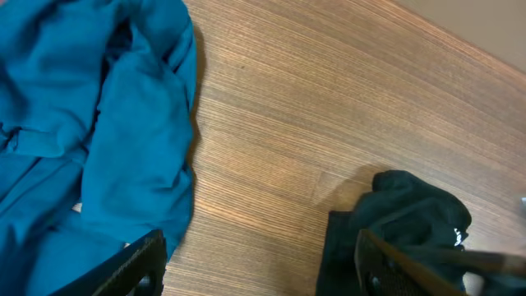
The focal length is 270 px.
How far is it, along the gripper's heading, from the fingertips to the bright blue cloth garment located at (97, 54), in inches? around 7.1 inches
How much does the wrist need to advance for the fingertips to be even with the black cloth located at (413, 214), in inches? around 7.3 inches
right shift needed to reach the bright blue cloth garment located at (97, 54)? nope
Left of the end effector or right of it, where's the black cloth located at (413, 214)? right
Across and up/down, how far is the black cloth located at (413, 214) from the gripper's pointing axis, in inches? right 7.2 inches and down 5.6 inches
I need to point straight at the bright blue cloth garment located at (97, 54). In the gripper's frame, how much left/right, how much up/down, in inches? left 5.9 inches and up 1.7 inches
